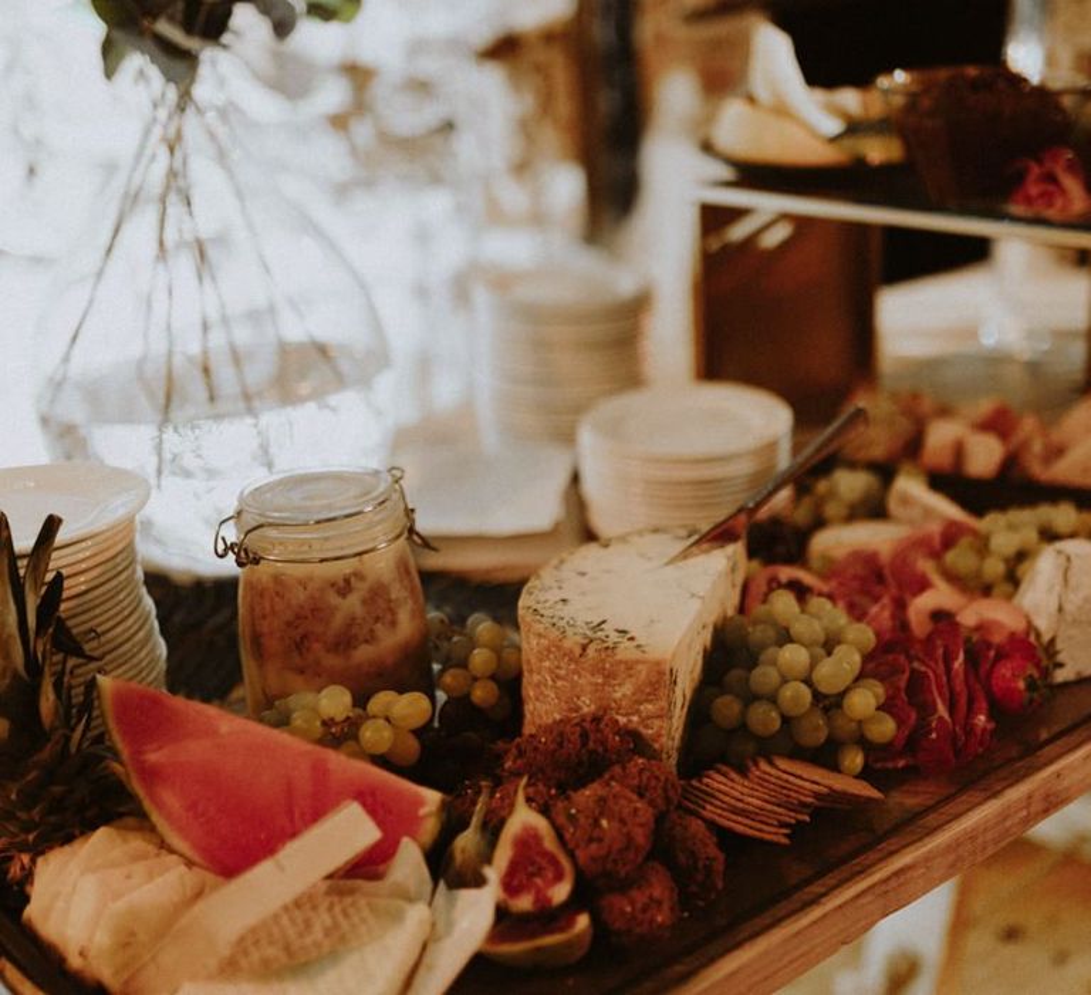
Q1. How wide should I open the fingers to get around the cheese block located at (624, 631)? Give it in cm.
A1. 16.0 cm

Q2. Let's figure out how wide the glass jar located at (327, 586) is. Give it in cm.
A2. 10.7 cm

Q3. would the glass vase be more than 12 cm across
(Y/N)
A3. Y

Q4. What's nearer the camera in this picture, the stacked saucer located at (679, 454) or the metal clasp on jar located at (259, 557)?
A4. The metal clasp on jar

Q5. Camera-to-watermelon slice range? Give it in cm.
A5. 97.9 cm

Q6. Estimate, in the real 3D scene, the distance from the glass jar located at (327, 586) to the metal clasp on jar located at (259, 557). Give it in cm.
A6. 4.4 cm

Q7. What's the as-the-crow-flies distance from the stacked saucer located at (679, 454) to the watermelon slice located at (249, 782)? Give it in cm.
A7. 50.5 cm

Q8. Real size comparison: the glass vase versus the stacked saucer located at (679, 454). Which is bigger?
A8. The glass vase

